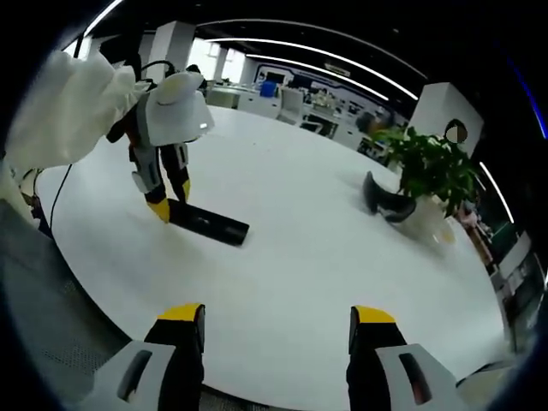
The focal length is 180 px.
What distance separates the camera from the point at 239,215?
29.9cm

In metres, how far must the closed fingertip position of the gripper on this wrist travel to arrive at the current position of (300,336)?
0.094

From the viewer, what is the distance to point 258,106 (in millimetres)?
2285

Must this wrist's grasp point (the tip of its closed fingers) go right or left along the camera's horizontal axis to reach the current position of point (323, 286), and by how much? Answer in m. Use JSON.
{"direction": "right", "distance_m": 0.057}

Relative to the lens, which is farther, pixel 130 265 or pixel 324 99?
pixel 324 99

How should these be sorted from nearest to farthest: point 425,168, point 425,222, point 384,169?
point 425,168
point 425,222
point 384,169

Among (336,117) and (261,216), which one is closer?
(261,216)

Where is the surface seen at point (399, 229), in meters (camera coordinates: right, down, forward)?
(0.350, 0.028, 0.421)

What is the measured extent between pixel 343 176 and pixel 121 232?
617mm

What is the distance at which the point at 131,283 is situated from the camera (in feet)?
0.516

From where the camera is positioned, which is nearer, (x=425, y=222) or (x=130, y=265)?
(x=130, y=265)

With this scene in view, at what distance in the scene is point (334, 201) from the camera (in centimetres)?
41.9

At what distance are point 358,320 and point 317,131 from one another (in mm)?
2293

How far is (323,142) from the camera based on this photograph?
0.864 m

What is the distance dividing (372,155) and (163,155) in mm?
3526

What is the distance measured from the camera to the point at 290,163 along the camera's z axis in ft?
1.693

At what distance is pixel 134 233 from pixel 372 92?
5.880 metres

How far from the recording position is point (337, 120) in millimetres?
2337

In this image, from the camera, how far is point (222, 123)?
2.278 ft

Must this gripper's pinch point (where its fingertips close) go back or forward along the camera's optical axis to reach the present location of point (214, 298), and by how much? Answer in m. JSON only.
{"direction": "forward", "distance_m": 0.058}

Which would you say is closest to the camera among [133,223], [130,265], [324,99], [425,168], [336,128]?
[130,265]

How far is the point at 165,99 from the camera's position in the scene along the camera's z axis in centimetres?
11.5

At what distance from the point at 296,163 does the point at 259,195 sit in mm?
235

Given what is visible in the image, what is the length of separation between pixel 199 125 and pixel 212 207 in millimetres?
165

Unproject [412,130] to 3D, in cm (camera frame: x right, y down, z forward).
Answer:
(43.8, -28.6, 39.8)

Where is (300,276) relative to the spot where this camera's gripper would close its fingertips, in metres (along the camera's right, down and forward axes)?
(0.025, 0.024, 0.112)

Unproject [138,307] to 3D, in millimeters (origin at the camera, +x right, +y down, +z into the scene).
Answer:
(-154, 99, 141)
